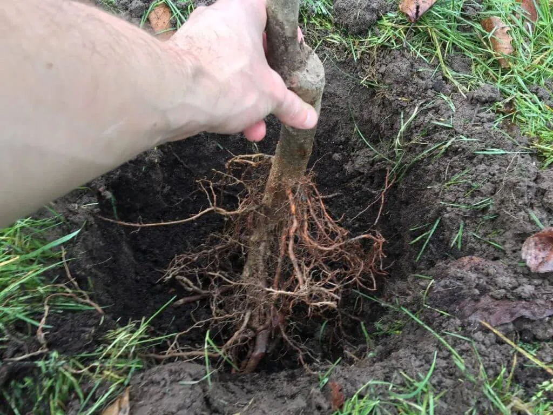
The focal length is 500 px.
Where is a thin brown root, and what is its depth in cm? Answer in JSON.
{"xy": [175, 222], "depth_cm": 49.5}
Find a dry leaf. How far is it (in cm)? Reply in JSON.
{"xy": [499, 38], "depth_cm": 58.6}
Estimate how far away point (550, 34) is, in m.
0.603
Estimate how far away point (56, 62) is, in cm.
29.2
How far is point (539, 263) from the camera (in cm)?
42.1
